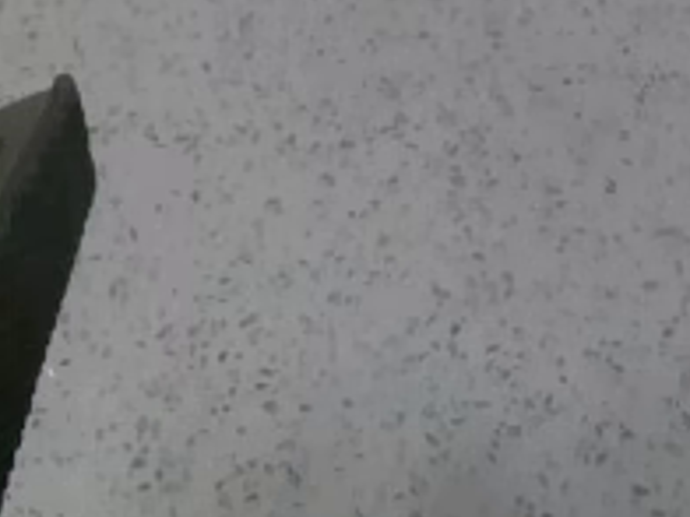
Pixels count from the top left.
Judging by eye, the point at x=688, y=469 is 0.27 m from the camera.
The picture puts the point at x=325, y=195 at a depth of 0.32 m.
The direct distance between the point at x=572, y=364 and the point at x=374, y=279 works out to 0.06 m.
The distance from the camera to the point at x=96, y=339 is 0.29 m.
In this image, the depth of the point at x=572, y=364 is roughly 0.28 m.
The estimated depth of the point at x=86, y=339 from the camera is 0.29 m.
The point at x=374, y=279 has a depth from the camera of 0.30 m.
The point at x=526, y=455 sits 0.27 m from the camera.
